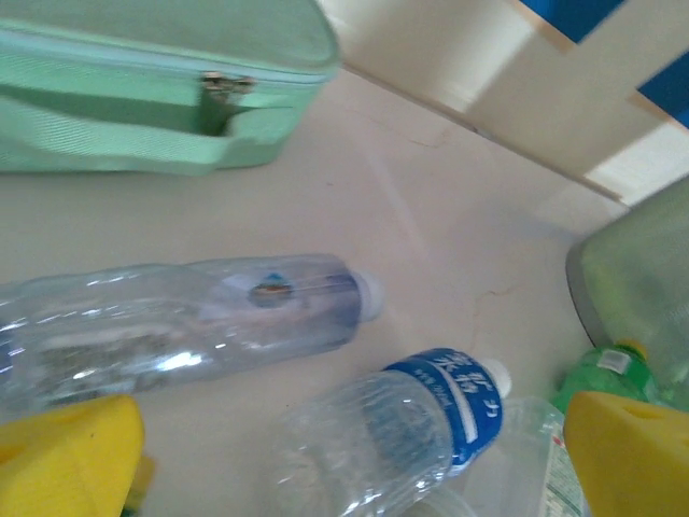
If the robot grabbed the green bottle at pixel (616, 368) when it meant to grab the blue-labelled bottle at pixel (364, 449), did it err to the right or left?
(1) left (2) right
(2) right

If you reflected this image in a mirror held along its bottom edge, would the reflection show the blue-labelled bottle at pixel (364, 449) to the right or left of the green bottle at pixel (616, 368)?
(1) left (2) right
(1) left

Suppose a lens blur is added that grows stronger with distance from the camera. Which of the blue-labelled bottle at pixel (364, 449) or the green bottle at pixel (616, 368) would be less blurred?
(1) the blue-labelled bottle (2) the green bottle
(1) the blue-labelled bottle

